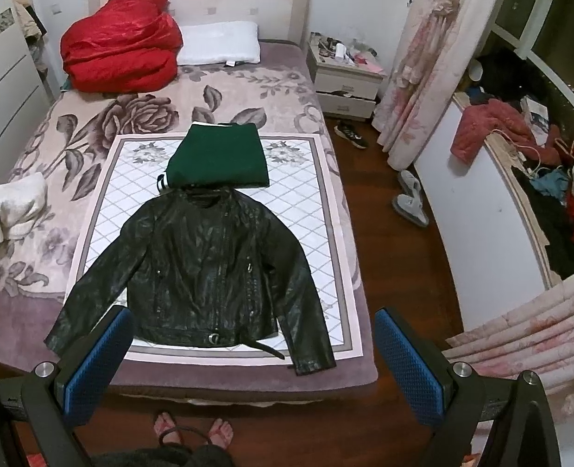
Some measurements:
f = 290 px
Depth-wise, the spot at (383, 385) exceeds the white quilted mat at (302, 198) by twenty-one centimetres.
Of the folded green garment at (219, 163) and the black leather jacket at (205, 277), the camera is farther from the folded green garment.
Between the spot at (390, 144) and the spot at (281, 261), the more distant from the lens is the spot at (390, 144).
The image puts the spot at (288, 43) at a depth of one hundred fifty-one centimetres.
The spot at (173, 187) is at a depth of eighty-six centimetres.
Comparing the spot at (35, 171) with the spot at (45, 299), the nearer to the camera is the spot at (45, 299).
Measured point to point, the white quilted mat at (302, 198) and the folded green garment at (219, 163) are twenty-nine centimetres apart.
